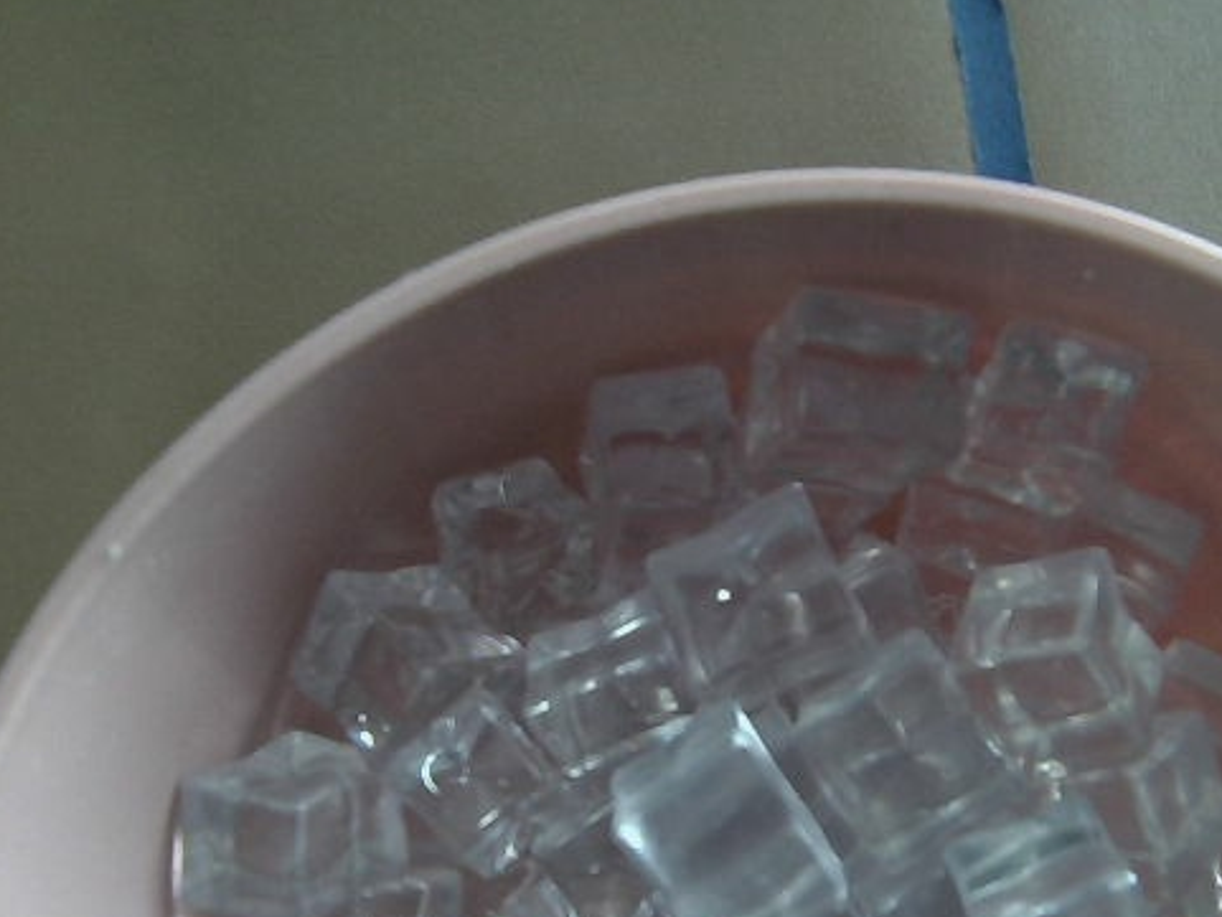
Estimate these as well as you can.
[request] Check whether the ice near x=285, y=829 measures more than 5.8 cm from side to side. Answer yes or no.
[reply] No
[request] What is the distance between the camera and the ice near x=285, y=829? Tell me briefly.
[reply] About 16.3 cm.
